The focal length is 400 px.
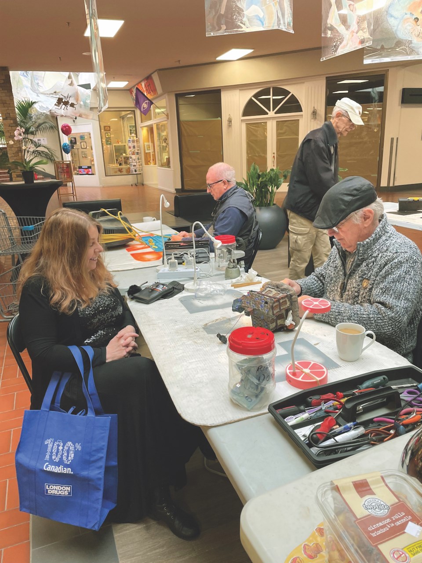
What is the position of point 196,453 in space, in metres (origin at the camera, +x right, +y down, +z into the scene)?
(-0.07, 0.89, 2.09)

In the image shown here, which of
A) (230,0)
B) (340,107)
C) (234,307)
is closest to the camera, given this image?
(230,0)

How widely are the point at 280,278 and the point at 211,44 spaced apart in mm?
5807

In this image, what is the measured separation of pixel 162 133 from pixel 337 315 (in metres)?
11.8

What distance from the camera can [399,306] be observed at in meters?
1.47

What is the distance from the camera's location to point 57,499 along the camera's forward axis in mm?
1384

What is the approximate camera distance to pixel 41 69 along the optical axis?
9758 mm

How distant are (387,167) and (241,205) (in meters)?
8.26

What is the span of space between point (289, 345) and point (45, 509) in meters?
1.02

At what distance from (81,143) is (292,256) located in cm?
1363

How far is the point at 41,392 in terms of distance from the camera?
1.54 metres

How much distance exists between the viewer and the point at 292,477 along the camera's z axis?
87 centimetres

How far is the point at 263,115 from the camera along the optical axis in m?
10.4

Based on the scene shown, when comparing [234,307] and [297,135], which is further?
[297,135]

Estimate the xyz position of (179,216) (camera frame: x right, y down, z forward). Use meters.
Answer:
(-0.50, -1.03, 6.39)

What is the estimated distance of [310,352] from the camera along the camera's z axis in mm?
1388

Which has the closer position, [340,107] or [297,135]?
[340,107]

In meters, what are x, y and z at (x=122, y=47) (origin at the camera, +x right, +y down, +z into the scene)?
(-1.75, -4.61, 7.98)

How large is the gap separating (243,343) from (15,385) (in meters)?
2.27

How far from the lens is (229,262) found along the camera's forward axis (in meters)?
2.24

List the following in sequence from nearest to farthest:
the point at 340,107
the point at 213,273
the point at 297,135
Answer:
the point at 213,273, the point at 340,107, the point at 297,135

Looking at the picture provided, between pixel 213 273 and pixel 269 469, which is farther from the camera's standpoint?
pixel 213 273

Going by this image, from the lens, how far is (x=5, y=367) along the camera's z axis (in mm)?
3016
